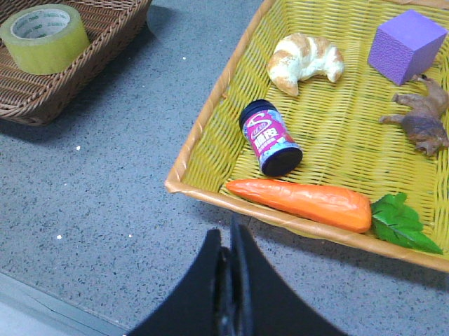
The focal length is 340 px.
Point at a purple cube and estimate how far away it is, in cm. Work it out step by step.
Position in the image: (408, 47)
Edge pixels: (376, 30), (432, 62)
Span in the image = sqrt((432 - 376)^2 + (62 - 30)^2) = 64 px
Actual span ≈ 8.6 cm
Distance from the camera = focal length * actual span / span in the image = 340 * 8.6 / 64 = 45.7 cm
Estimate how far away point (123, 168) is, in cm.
40.9
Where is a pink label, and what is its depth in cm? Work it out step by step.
Position in the image: (270, 137)
Edge pixels: (248, 104), (288, 173)
Span in the image = sqrt((288 - 248)^2 + (173 - 104)^2) = 80 px
Actual span ≈ 8.8 cm
Distance from the camera = focal length * actual span / span in the image = 340 * 8.8 / 80 = 37.4 cm
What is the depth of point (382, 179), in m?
0.379
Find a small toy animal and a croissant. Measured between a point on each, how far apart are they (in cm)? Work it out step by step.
Small toy animal: pixel (421, 121), depth ≈ 38.9 cm
Croissant: pixel (305, 62), depth ≈ 45.2 cm
Difference across the image ≈ 14.1 cm
Depth difference = 45.2 - 38.9 = 6.3 cm
Distance = sqrt(difference across the image^2 + depth difference^2) = sqrt(14.1^2 + 6.3^2) = 15.4 cm
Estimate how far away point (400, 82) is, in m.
0.455
